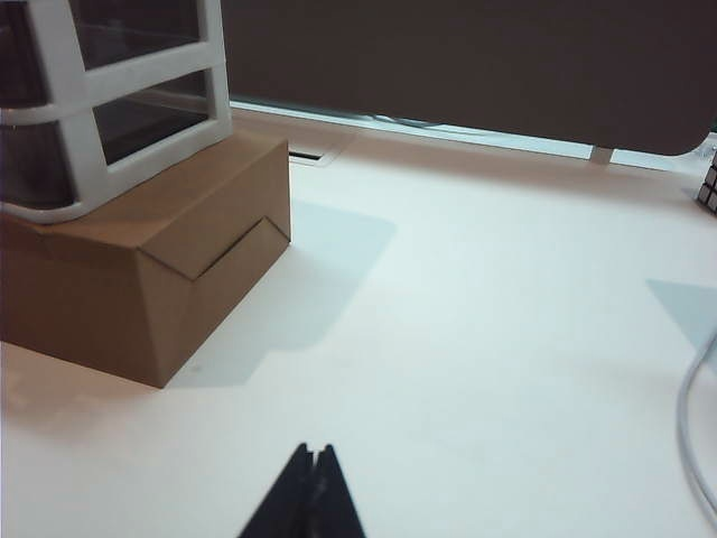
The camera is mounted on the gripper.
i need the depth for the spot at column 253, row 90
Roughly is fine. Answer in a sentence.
The camera sees the spot at column 253, row 90 at a depth of 27 inches.
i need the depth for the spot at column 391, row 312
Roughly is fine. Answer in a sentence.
The camera sees the spot at column 391, row 312 at a depth of 14 inches.
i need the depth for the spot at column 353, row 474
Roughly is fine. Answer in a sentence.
The camera sees the spot at column 353, row 474 at a depth of 10 inches.
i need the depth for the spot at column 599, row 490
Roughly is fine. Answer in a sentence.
The camera sees the spot at column 599, row 490 at a depth of 10 inches.
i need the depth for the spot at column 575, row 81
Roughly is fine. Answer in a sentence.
The camera sees the spot at column 575, row 81 at a depth of 23 inches.
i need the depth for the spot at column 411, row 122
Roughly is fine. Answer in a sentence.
The camera sees the spot at column 411, row 122 at a depth of 27 inches.
